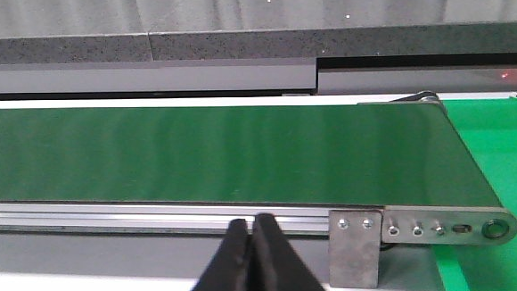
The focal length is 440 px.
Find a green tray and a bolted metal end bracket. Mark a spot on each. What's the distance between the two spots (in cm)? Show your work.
Green tray: at (488, 282), depth ~ 30.9 cm
Bolted metal end bracket: at (354, 231), depth ~ 29.2 cm
Gap in the image plane ~ 10.5 cm
Depth gap = 30.9 - 29.2 = 1.7 cm
Distance = sqrt(gap in the image plane**2 + depth gap**2) = sqrt(10.5**2 + 1.7**2) = 10.6 cm
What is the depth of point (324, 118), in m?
0.395
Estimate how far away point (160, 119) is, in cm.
41.4
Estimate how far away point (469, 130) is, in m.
0.487
